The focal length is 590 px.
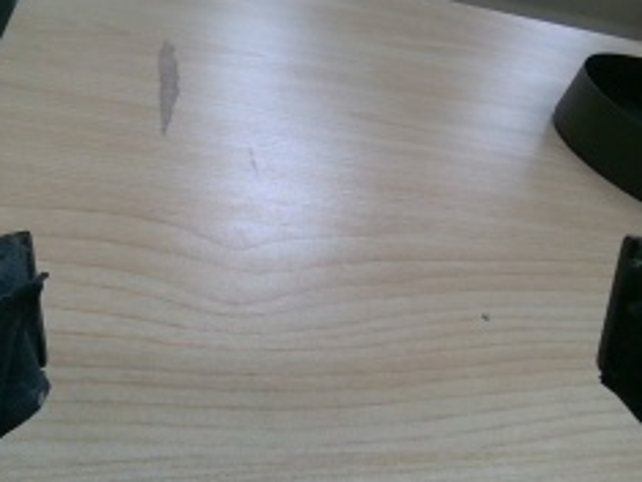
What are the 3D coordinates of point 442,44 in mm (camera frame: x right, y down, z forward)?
(83, -137, 425)

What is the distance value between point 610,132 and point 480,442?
212 mm

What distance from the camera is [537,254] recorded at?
0.24 metres

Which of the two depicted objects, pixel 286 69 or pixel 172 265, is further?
pixel 286 69

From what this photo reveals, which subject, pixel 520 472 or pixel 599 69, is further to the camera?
pixel 599 69

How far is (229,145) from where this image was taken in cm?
23.4

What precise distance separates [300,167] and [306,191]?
0.052ft

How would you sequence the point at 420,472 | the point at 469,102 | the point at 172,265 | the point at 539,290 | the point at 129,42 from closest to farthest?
1. the point at 420,472
2. the point at 172,265
3. the point at 539,290
4. the point at 129,42
5. the point at 469,102

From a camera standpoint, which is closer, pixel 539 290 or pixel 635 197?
pixel 539 290

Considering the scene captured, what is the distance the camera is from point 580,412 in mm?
178

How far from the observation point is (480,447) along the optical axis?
156mm

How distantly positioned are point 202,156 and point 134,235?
5.6 centimetres

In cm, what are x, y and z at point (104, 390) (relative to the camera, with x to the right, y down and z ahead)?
(-5.1, 3.5, 13.4)

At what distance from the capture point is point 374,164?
25.8 centimetres

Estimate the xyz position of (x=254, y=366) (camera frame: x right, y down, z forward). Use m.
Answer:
(-0.018, 0.033, 0.153)

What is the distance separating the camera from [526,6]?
59.93 inches

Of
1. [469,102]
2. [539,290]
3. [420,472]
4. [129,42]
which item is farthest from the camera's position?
[469,102]

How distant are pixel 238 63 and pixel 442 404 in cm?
20.5

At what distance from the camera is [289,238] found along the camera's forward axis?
0.20m

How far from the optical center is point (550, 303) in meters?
0.22

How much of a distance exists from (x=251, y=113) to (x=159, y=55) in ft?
0.20

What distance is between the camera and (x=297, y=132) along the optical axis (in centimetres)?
26.0

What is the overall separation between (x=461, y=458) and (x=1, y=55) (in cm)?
23.0
